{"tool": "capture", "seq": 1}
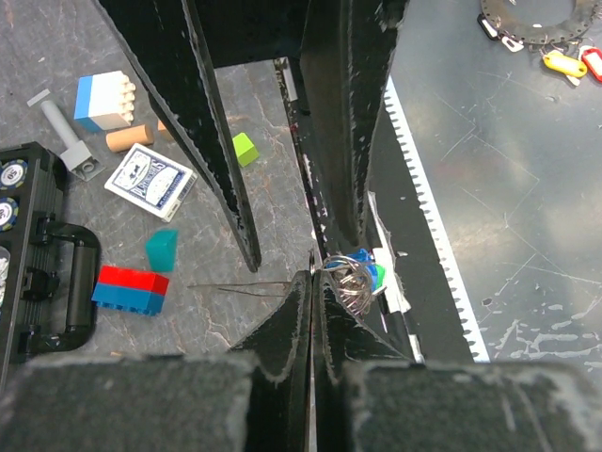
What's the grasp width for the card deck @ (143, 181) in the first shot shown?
Probably around 66 mm.
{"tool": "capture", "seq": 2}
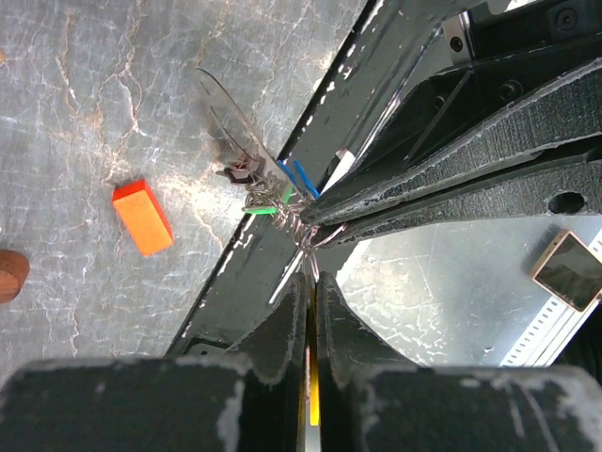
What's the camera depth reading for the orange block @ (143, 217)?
About 302 mm.
